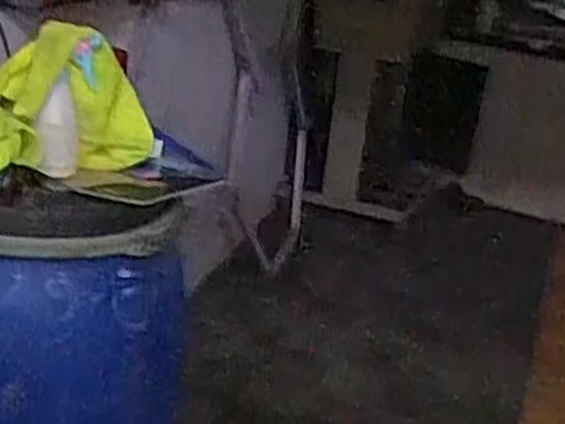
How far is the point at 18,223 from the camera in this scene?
1.06 m

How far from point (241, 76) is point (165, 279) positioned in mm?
1802

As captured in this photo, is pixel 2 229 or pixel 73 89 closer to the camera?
pixel 2 229

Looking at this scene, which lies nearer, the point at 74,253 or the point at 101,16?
the point at 74,253

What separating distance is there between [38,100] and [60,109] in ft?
0.11

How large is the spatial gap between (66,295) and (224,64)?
1.83 metres

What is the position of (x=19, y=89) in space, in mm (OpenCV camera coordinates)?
(-350, -163, 1137)

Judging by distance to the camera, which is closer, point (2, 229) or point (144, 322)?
point (2, 229)

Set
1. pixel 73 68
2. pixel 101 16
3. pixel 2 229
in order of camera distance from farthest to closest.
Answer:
pixel 101 16 > pixel 73 68 > pixel 2 229

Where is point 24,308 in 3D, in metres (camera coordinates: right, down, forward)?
(-0.327, 0.122, 1.082)

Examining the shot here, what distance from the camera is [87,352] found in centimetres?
114.6

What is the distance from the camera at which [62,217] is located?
1102 mm

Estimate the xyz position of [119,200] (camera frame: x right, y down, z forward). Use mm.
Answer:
(-217, -15, 1135)

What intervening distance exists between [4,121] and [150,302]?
311 mm

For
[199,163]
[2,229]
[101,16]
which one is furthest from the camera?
[101,16]

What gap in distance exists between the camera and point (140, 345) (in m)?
1.21

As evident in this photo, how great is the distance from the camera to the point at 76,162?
3.958 ft

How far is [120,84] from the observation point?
1173 mm

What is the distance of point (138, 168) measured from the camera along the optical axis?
1221 millimetres

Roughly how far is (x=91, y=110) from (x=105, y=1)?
0.86 meters

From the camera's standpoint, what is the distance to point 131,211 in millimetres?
1137

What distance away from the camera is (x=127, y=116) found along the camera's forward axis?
1.19m

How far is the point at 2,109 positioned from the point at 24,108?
3.0 cm
